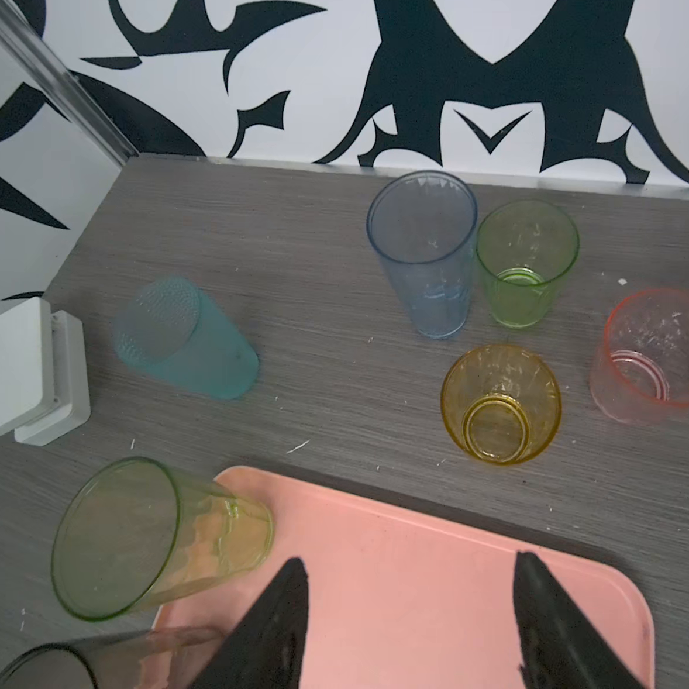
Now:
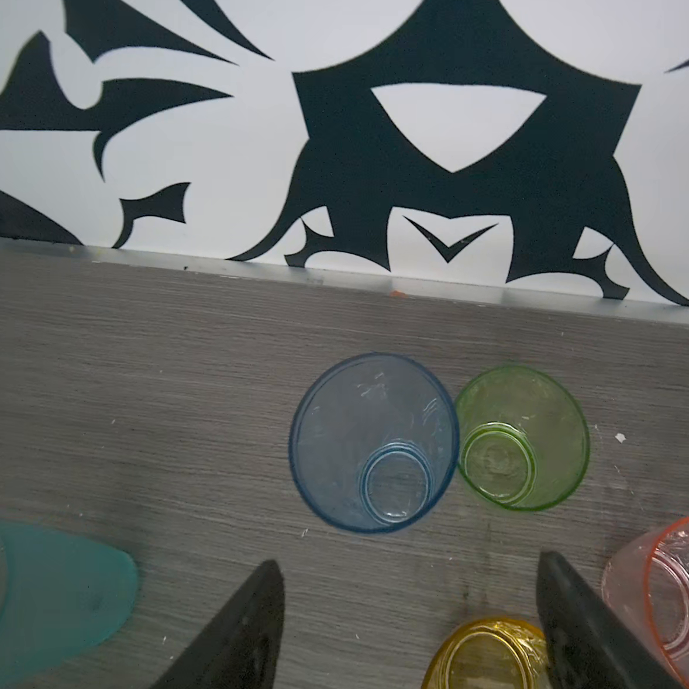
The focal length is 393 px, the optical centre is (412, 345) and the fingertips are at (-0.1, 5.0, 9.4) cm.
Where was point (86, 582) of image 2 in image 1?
[233, 341]
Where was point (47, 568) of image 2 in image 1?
[216, 317]
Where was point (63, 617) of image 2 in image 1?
[223, 354]
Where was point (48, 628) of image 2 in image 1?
[216, 355]
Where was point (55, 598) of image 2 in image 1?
[220, 338]
